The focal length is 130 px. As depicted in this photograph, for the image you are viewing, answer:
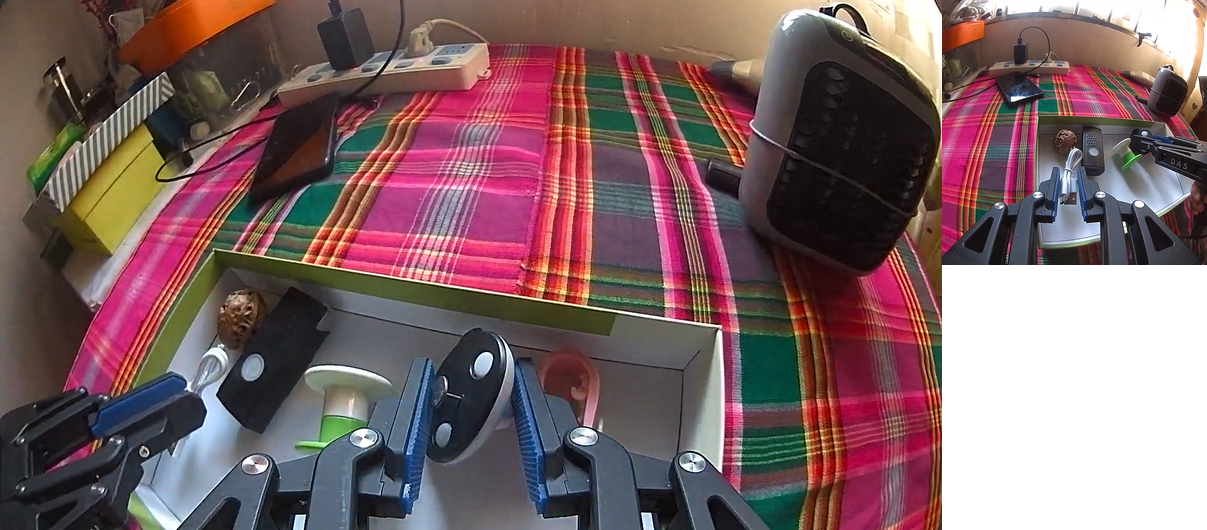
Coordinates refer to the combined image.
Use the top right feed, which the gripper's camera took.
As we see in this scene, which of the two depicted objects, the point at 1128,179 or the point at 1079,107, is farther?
the point at 1079,107

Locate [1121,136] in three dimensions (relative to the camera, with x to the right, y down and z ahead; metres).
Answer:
(0.080, 0.006, 0.204)

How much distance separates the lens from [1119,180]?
0.490ft

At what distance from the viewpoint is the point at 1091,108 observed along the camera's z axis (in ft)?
0.802

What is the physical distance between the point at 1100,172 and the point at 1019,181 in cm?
9.5

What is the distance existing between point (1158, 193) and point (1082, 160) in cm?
13.2

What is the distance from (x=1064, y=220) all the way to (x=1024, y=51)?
40.3 cm

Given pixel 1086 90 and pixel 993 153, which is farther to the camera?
pixel 1086 90

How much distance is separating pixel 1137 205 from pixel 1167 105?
326mm

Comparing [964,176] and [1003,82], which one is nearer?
[964,176]

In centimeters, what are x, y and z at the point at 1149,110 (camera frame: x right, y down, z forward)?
(20.9, -6.4, 30.4)

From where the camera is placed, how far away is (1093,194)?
3.05 inches

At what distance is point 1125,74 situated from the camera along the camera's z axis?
0.461m

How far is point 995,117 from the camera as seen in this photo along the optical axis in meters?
0.186

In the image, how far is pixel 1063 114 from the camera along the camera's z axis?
0.219 m

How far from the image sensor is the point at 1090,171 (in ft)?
0.450

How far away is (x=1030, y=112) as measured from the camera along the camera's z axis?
0.686 feet
